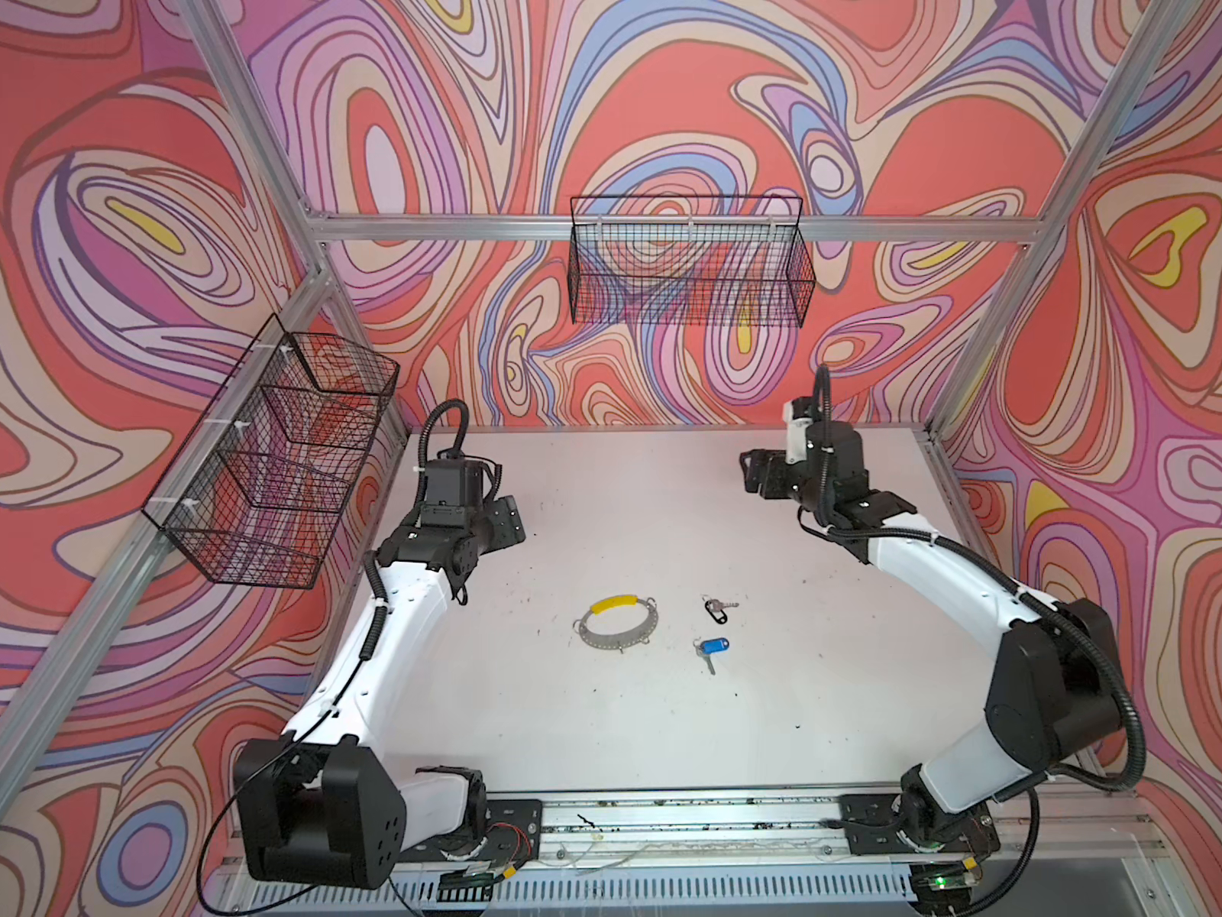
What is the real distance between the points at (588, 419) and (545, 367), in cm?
16.0
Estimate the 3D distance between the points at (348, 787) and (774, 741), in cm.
60.8
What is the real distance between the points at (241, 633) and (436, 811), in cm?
42.2
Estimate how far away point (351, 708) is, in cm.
42.7
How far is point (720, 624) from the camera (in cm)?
94.3
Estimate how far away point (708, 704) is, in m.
0.861
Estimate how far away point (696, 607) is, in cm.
96.5
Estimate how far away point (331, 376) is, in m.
1.002
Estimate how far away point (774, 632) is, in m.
0.927
